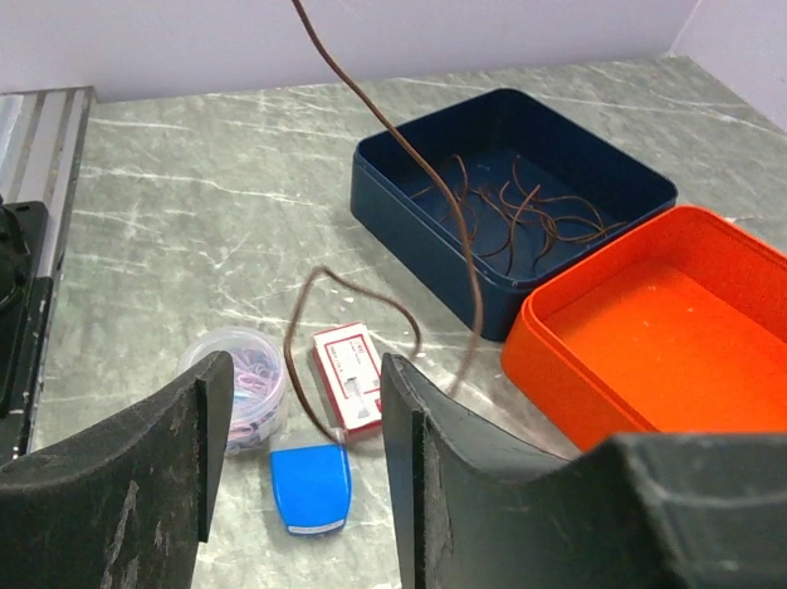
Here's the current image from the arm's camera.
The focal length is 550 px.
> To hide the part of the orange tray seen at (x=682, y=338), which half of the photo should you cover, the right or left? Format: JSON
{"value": "right"}
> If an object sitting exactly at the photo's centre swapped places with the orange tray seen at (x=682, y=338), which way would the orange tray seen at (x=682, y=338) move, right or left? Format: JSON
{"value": "left"}
